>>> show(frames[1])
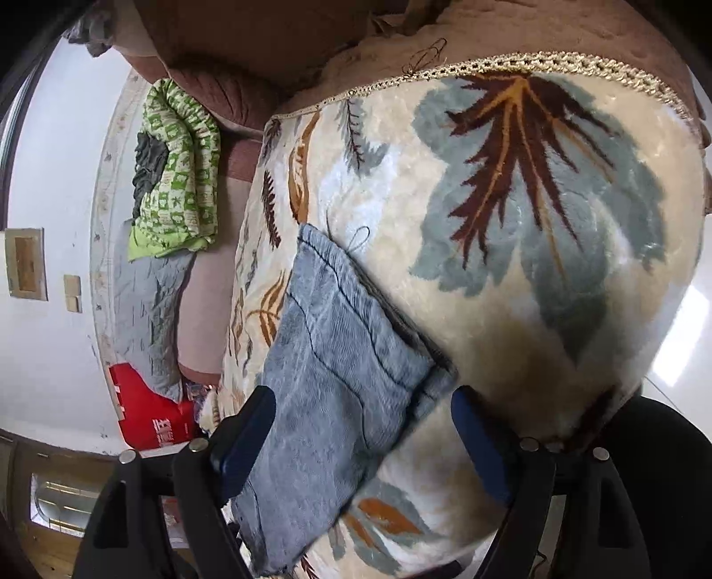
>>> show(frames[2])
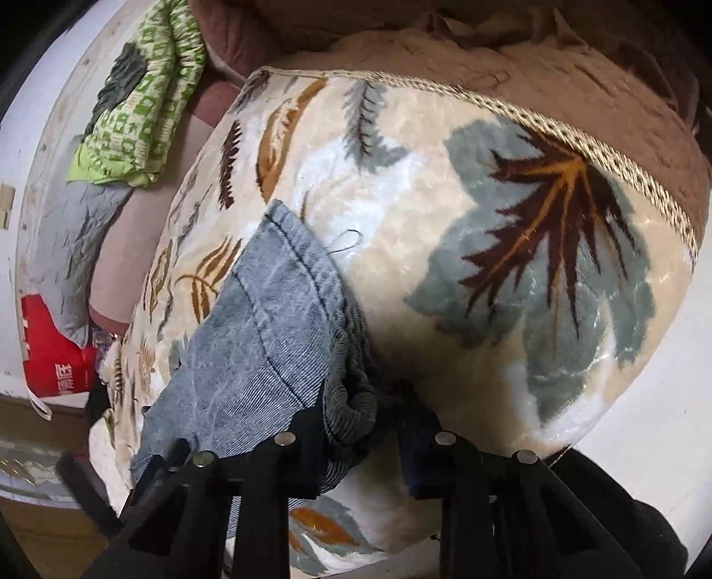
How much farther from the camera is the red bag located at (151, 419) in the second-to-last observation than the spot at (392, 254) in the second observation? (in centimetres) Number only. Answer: 60.4
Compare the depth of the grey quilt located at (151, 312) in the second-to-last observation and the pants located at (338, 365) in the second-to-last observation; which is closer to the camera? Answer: pants
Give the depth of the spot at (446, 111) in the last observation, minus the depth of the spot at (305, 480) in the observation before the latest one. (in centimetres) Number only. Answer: -7.0
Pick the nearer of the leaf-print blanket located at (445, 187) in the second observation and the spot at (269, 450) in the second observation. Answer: spot at (269, 450) in the second observation
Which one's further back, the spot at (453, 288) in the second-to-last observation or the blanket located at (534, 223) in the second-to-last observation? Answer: spot at (453, 288) in the second-to-last observation
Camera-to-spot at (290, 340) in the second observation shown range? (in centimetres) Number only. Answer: 14.4
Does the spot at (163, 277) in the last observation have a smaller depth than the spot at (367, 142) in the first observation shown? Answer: nope
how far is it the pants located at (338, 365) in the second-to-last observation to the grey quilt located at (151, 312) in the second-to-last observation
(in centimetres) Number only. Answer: 77.1
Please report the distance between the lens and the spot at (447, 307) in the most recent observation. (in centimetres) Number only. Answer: 11.4
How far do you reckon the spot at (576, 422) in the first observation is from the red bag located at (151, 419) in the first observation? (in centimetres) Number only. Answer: 113.5
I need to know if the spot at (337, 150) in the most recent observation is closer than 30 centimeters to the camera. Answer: yep
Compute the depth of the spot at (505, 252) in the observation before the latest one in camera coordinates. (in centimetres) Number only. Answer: 9.3
